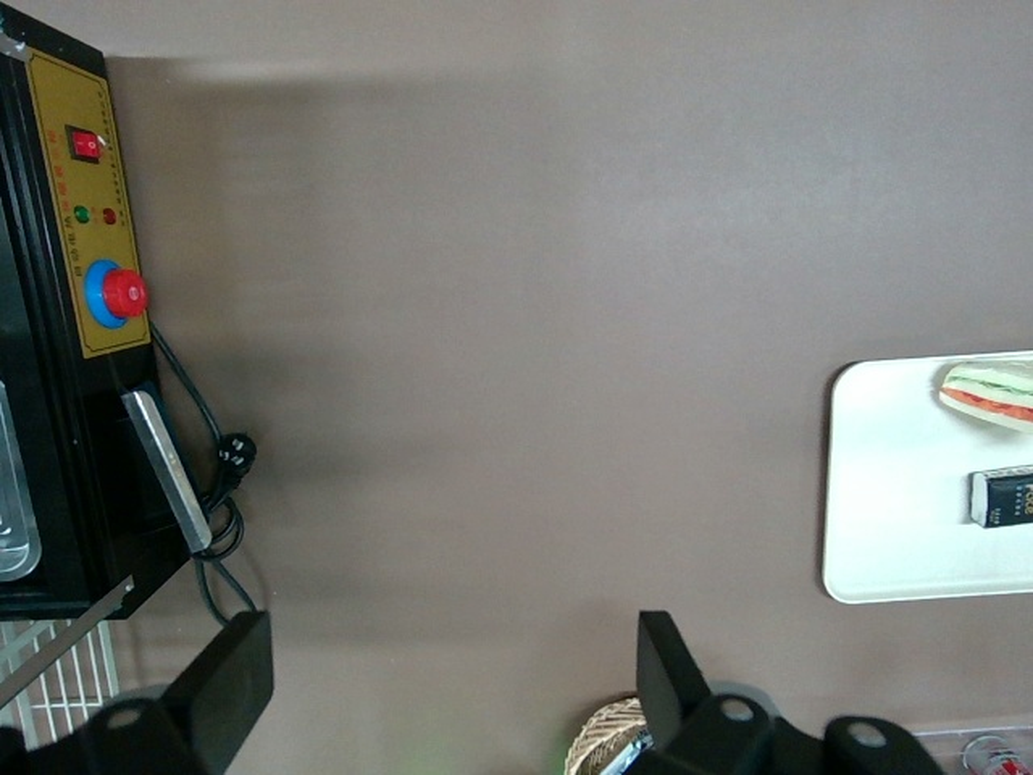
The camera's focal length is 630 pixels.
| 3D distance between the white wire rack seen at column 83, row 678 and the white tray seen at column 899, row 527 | 85.5 centimeters |
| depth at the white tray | 62.9 centimeters |
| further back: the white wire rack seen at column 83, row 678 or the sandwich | the white wire rack |
